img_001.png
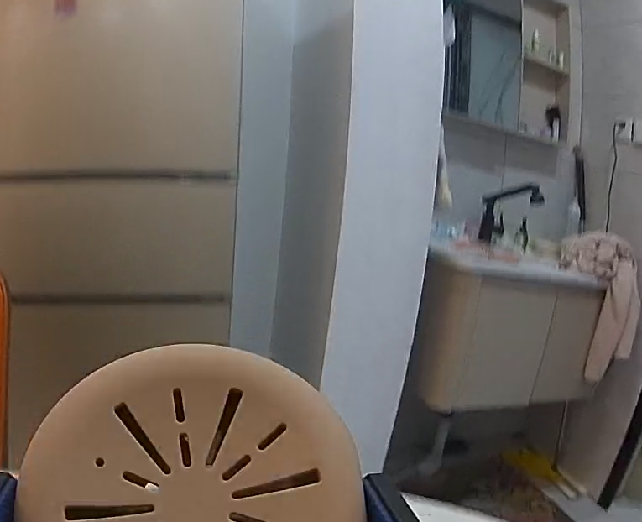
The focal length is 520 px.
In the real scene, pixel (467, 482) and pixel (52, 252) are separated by 161.2 centimeters, point to point.
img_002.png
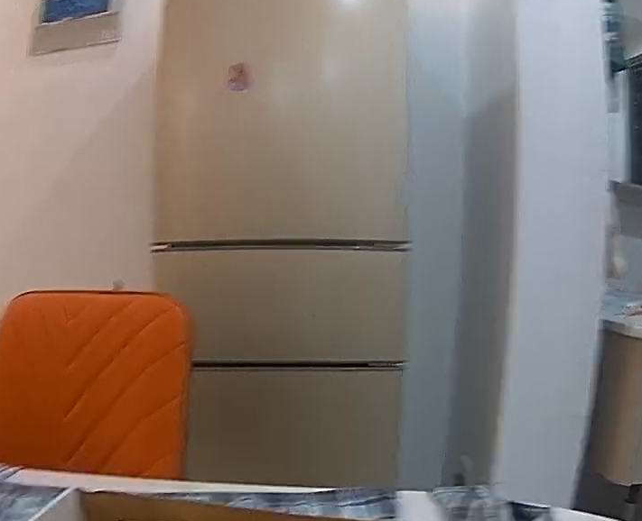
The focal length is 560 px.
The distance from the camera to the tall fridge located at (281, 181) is 110.8 centimeters.
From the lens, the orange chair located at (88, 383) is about 58.6 centimeters away.
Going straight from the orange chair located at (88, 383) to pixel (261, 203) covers 59.5 centimeters.
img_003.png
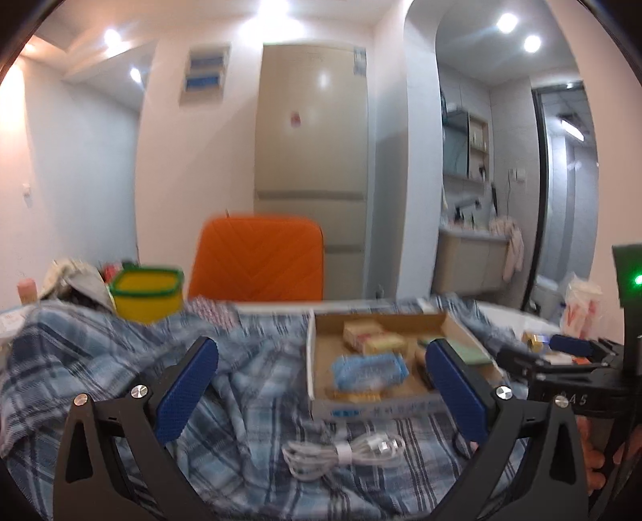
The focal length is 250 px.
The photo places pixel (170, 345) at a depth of 22.0 centimeters.
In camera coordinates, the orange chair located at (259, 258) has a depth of 57.8 centimeters.
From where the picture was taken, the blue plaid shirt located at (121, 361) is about 13.9 centimeters away.
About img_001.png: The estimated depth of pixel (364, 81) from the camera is 111.9 centimeters.
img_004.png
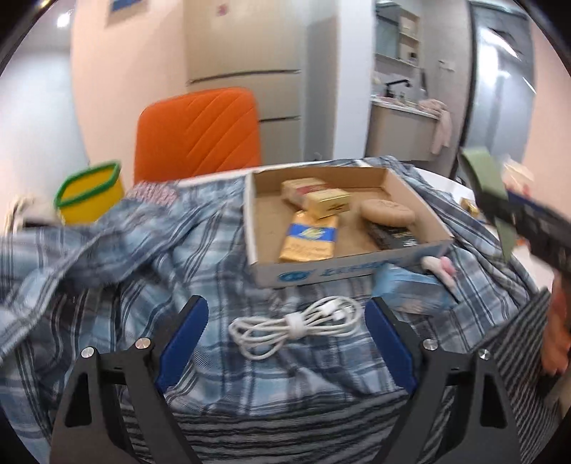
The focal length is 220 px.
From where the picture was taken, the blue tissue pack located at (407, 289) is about 17.9 centimeters away.
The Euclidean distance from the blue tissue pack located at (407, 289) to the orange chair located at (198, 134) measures 50.8 centimeters.
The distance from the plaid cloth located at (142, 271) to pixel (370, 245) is 27.0 centimeters.
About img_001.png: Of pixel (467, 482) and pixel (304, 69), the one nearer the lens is pixel (304, 69).
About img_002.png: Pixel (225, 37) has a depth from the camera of 110.4 centimeters.
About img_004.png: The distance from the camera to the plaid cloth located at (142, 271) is 20.1 centimeters.
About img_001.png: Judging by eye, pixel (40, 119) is 83.7 centimeters from the camera.
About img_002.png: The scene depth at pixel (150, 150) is 160.2 centimeters.
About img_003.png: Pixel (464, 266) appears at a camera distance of 139.6 centimeters.
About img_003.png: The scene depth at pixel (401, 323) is 39.0 centimeters.
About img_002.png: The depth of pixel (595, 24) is 118.2 centimeters.
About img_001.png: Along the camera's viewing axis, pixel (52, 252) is 89.2 centimeters out.
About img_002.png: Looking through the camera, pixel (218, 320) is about 111.0 centimeters away.
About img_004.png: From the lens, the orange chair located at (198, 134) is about 44.7 centimeters away.
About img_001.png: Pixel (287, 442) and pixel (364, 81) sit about 111.1 centimeters from each other.
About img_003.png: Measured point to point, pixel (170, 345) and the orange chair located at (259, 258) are 37.4 centimeters apart.
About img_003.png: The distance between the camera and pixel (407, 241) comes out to 128.3 centimeters.
